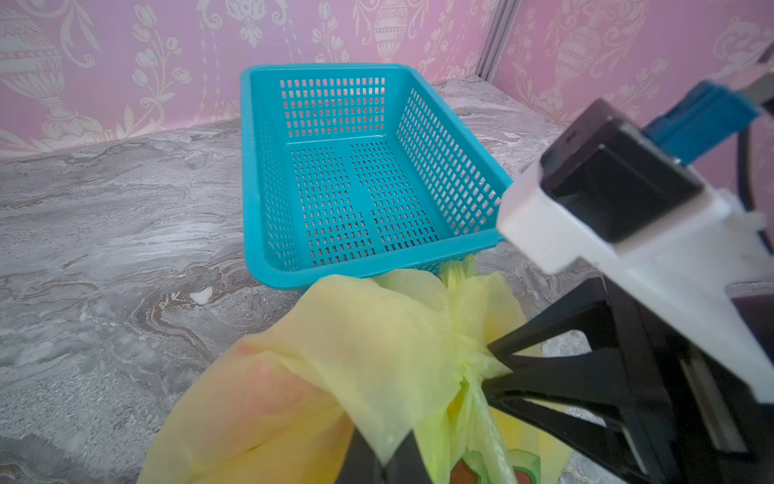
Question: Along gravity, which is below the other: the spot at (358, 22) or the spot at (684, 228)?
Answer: the spot at (358, 22)

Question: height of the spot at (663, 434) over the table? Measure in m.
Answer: about 0.175 m

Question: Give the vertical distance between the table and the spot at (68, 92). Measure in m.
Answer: about 0.058 m

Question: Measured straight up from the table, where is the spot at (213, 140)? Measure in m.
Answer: about 0.000 m

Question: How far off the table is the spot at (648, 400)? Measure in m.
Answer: about 0.183 m

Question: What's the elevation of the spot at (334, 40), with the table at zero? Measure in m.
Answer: about 0.091 m

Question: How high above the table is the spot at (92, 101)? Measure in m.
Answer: about 0.043 m

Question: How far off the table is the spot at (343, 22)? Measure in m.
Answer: about 0.117 m

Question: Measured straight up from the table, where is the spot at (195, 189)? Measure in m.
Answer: about 0.000 m

